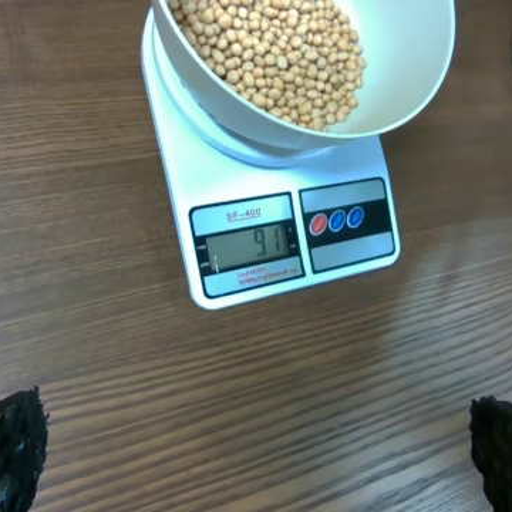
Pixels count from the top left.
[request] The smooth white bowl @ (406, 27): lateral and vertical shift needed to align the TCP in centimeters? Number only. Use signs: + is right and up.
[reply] 8.2, 7.5
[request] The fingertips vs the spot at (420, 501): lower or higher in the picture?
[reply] higher
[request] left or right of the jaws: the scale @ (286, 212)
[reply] right
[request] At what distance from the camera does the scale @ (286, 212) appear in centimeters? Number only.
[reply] 29.3
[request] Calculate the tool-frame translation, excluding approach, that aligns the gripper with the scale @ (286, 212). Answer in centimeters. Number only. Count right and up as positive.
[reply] 1.0, -3.2
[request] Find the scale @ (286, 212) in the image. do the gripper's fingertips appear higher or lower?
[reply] lower
